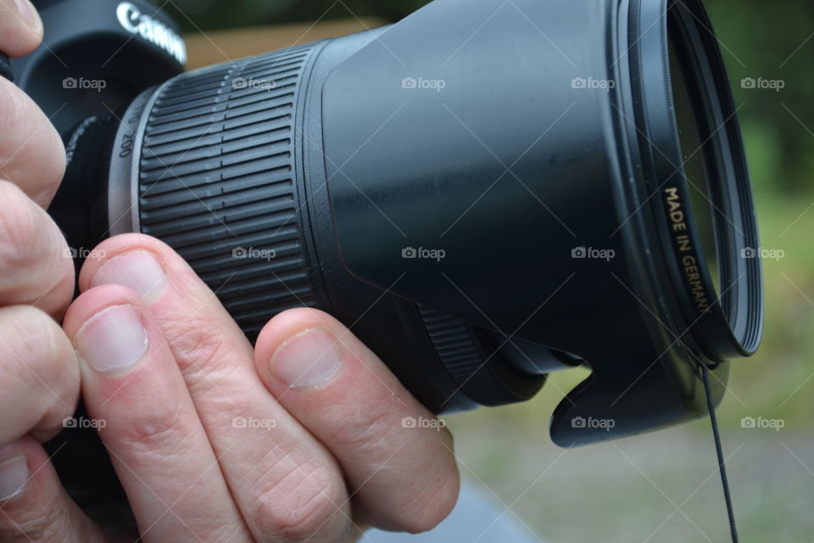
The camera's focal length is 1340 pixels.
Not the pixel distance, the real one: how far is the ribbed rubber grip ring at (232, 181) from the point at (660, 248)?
3.8 in
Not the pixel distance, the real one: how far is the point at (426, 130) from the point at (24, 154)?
3.3 in
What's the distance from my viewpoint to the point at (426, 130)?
11.1 in
